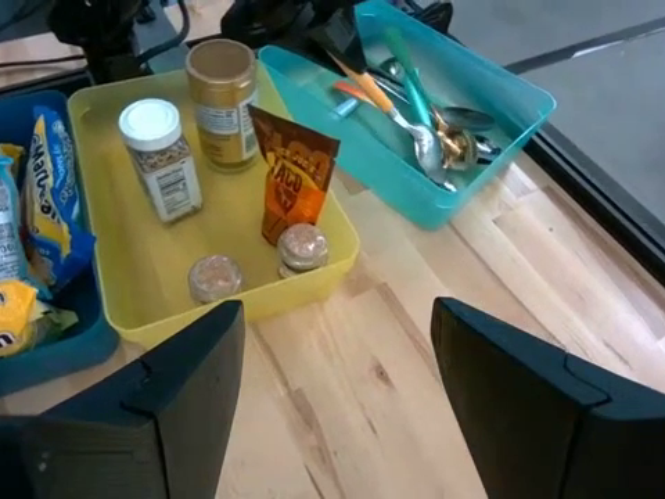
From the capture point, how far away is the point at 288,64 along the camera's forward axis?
51.3 centimetres

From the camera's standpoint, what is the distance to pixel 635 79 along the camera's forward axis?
2.074 metres

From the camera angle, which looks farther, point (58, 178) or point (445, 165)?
point (445, 165)

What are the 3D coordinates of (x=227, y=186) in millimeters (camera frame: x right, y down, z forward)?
(-104, -62, 439)

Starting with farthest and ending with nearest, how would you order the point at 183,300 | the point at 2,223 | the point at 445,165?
the point at 445,165, the point at 183,300, the point at 2,223

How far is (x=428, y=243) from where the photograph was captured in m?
0.429

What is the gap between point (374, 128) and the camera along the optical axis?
0.501m

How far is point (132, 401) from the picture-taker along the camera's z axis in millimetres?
60

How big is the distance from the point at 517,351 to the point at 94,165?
0.450 m

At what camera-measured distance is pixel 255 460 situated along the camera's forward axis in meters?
0.312

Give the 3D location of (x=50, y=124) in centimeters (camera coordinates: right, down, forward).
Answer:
(-22.9, -10.2, 34.9)

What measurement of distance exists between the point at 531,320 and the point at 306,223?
0.210m

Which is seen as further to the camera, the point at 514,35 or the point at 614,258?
the point at 514,35

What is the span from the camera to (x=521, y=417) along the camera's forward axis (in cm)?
7.9

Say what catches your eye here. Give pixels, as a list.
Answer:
- yellow tray [129,326]

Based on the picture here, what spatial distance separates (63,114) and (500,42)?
219.8cm

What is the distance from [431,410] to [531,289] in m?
0.150

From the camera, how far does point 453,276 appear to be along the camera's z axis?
41.2 centimetres
